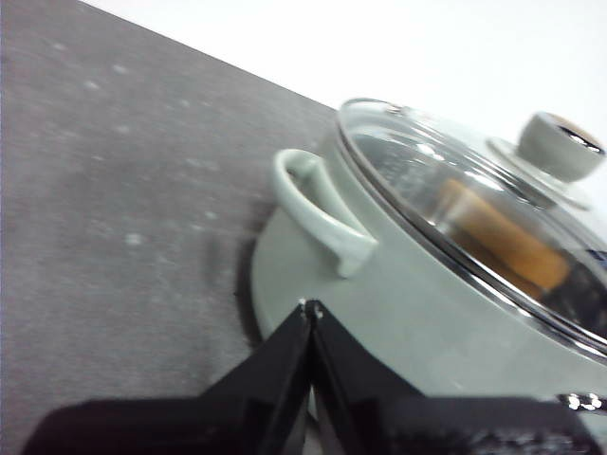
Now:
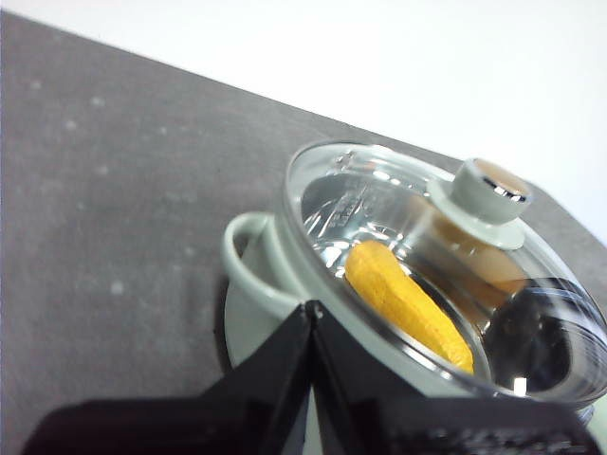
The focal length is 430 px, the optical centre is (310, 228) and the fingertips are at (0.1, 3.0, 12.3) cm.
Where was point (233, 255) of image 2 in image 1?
[288, 181]
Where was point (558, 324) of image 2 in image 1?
out of view
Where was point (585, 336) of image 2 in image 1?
out of view
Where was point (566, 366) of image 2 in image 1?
out of view
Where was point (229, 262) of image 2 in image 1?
[284, 186]
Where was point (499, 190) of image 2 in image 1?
[576, 138]
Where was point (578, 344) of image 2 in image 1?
out of view
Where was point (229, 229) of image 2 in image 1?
[279, 159]
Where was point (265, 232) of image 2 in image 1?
[313, 172]
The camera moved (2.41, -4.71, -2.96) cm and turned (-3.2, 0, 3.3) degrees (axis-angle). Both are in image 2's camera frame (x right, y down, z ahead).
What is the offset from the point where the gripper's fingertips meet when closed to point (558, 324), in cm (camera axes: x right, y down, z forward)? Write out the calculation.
In image 1: out of view, so can't triangulate
Depth by eye ≈ 31.2 cm
Right of the camera ≈ 17.8 cm
Down from the camera ≈ 7.0 cm
From the fingertips = (right, down, depth) - fingertips = (17.8, 7.0, 31.2) - (0.1, 3.0, 12.3) = (17.7, 4.0, 18.9) cm
Between the fingers? no
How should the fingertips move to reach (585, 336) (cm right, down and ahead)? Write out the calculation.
In image 1: out of view, so can't triangulate
Depth by eye ≈ 29.1 cm
Right of the camera = (x - centre x) * depth / focal length = (585 - 310) * 29.1 / 430 = 18.6 cm
Down from the camera = (y - centre y) * depth / focal length = (336 - 228) * 29.1 / 430 = 7.3 cm
From the fingertips = (right, down, depth) - fingertips = (18.6, 7.3, 29.1) - (0.1, 3.0, 12.3) = (18.5, 4.3, 16.8) cm
Between the fingers? no
